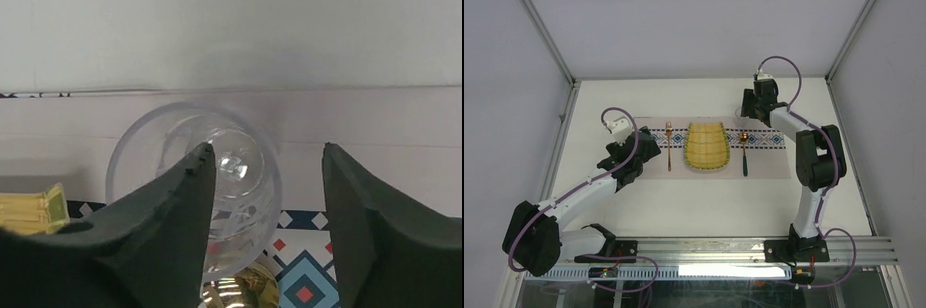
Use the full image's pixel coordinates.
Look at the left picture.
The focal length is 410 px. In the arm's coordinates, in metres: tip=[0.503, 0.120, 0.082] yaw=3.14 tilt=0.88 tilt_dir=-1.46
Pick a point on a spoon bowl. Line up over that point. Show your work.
Spoon bowl: at (242, 301)
Going straight down, the gripper lands at: (285, 138)
Error right in the picture ≈ -0.018 m
Error up in the picture ≈ -0.075 m
Picture right, in the arm's axes = (cos(yaw), sin(yaw)) = (cos(3.14), sin(3.14)) = (-1.000, 0.002)
Picture up, in the arm's axes = (-sin(yaw), cos(yaw)) = (-0.002, -1.000)
Move = error right * picture right + error up * picture up = -0.018 * (-1.000, 0.002) + (-0.075) * (-0.002, -1.000) = (0.018, 0.075) m
Goal = tip + move = (0.503, 0.120) + (0.018, 0.075) = (0.521, 0.195) m
Length of the move = sqrt(0.018^2 + 0.075^2) = 0.077 m
Lined up already (within 0.02 m)? 0.077 >= 0.02, so no
